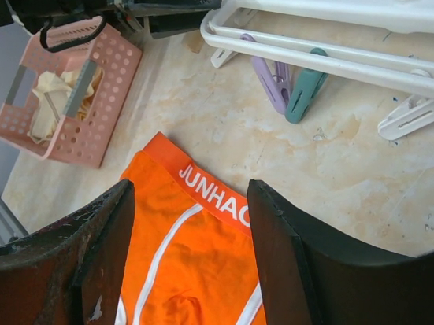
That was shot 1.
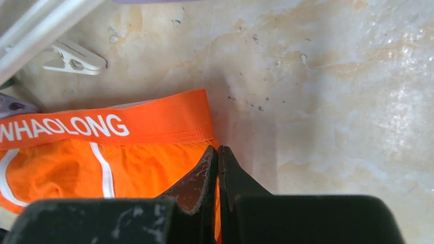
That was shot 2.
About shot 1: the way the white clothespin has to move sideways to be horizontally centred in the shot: left.
